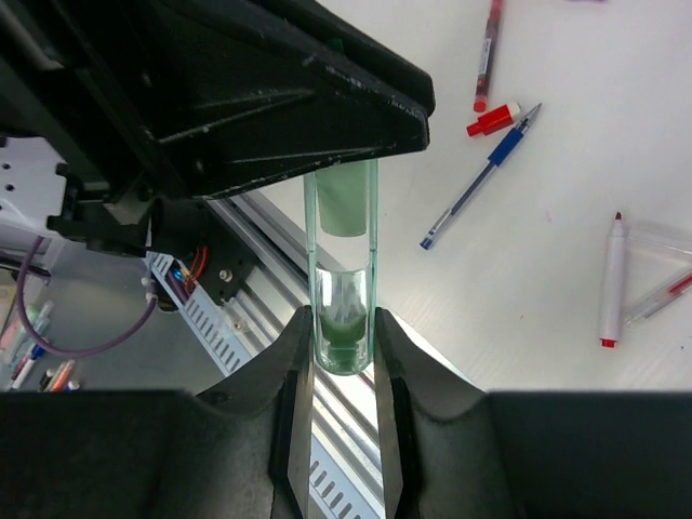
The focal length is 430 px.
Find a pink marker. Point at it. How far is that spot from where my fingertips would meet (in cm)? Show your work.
Where the fingertips would meet: at (345, 319), depth ≈ 14.9 cm
Pink marker: at (613, 276), depth ≈ 27.3 cm
Forward = object depth − fingertip depth = 27.3 − 14.9 = 12.4 cm
Right of the fingertips ≈ 17.3 cm
Down from the fingertips ≈ -1.1 cm
Total distance = √(forward² + right² + down²) = √(12.4² + 17.3² + (-1.1)²) = 21.3 cm
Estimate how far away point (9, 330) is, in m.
0.689
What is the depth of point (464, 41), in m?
0.356
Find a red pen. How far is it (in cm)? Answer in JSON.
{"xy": [479, 92], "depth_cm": 33.5}
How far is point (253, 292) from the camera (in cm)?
43.7
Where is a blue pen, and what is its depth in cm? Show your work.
Position in the image: (517, 132)
Edges: (422, 247), (541, 104)
Apparent span = √((541 − 422)² + (247 − 104)²) = 186 px
Actual span ≈ 13.8 cm
Depth = focal length × actual span ÷ apparent span = 430 × 13.8 ÷ 186 = 31.9 cm
